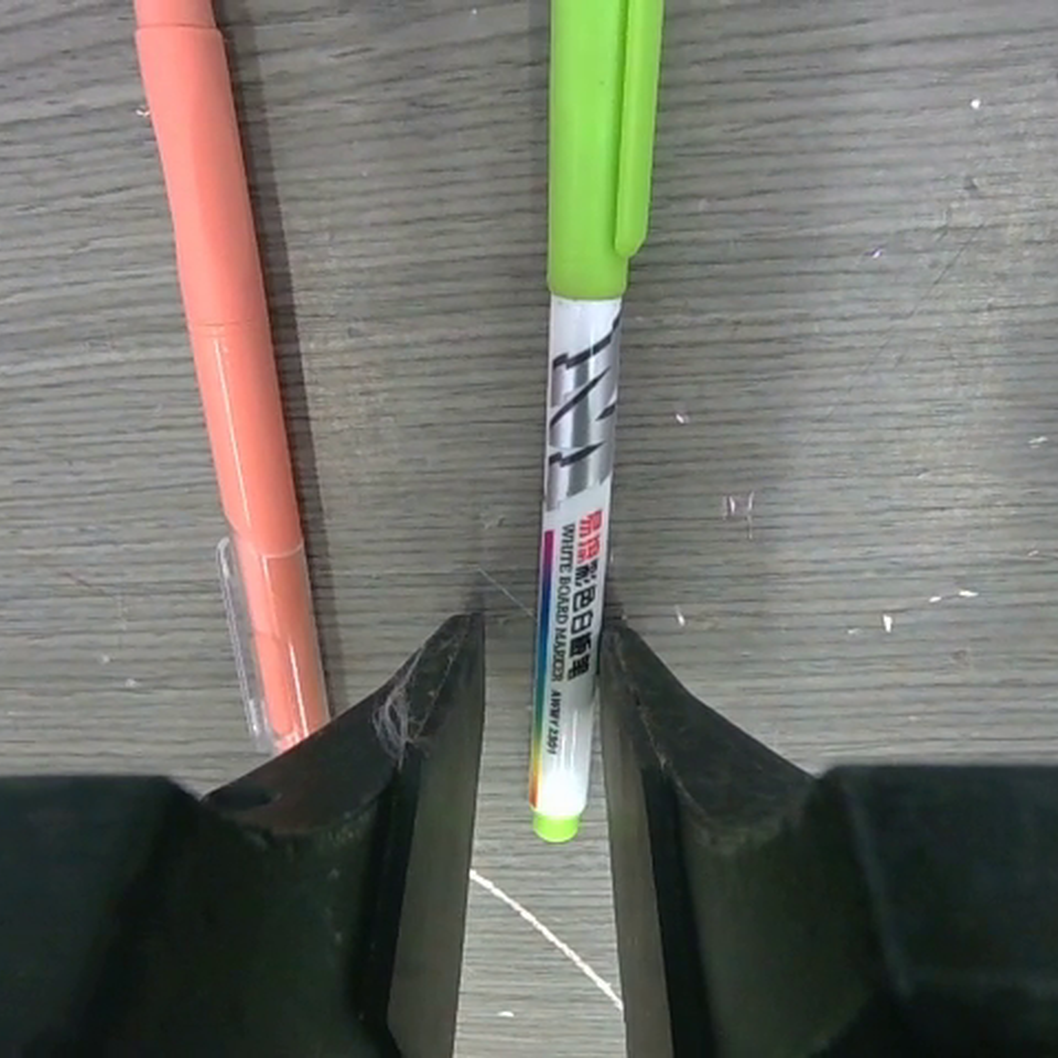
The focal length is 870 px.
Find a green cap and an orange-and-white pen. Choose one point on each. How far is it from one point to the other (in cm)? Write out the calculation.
Green cap: pixel (602, 38), depth ≈ 10.1 cm
Orange-and-white pen: pixel (177, 34), depth ≈ 10.7 cm
Difference in the image plane ≈ 5.3 cm
Depth difference = 10.7 - 10.1 = 0.6 cm
Distance = sqrt(difference in the image plane^2 + depth difference^2) = sqrt(5.3^2 + 0.6^2) = 5.3 cm
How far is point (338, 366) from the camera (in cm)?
13.3
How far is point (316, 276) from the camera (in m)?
0.127
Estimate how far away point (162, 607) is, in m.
0.156
